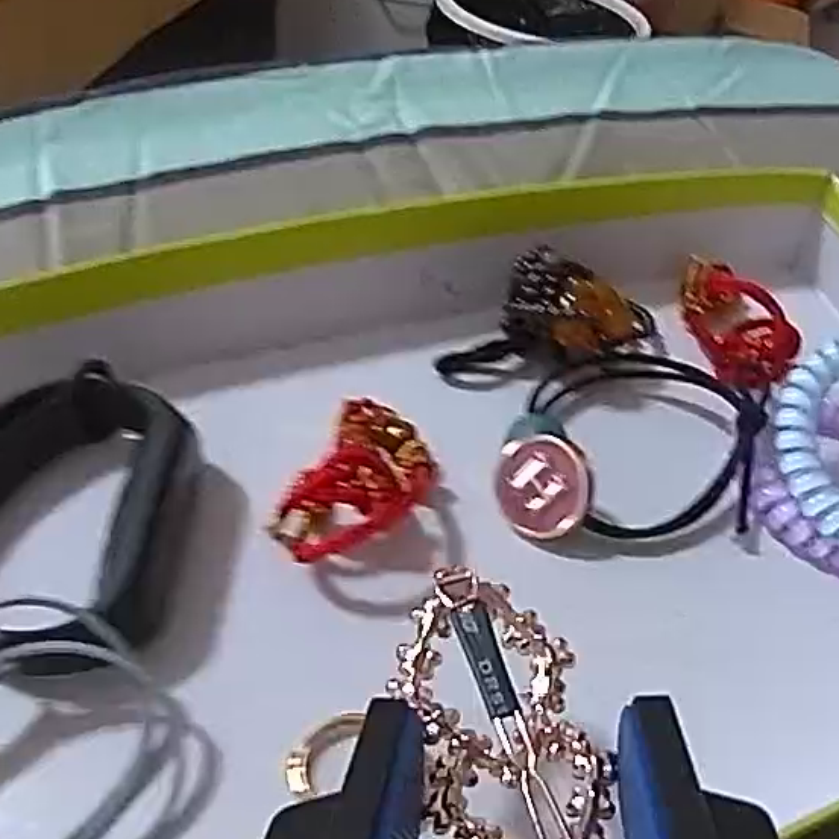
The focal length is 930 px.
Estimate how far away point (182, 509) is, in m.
0.173
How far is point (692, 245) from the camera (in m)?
0.244
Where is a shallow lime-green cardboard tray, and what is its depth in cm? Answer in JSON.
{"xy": [446, 220], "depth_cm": 21.2}
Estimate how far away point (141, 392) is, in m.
0.176
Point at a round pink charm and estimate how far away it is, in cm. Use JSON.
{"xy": [539, 481], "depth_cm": 18.4}
